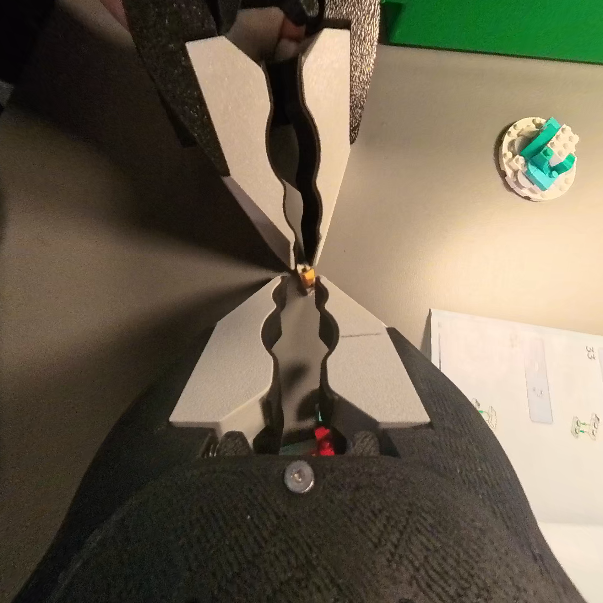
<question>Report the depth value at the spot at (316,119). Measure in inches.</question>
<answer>4.3 in, roughly.</answer>
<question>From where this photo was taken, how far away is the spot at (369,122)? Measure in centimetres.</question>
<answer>17.6 cm, roughly.</answer>
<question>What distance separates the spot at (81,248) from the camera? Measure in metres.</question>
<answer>The camera is 0.142 m from the spot at (81,248).</answer>
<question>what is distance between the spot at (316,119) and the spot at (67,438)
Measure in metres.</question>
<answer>About 0.200 m.</answer>
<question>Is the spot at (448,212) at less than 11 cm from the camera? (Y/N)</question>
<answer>N</answer>
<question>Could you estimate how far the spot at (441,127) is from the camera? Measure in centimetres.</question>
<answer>Close to 18.4 cm.</answer>
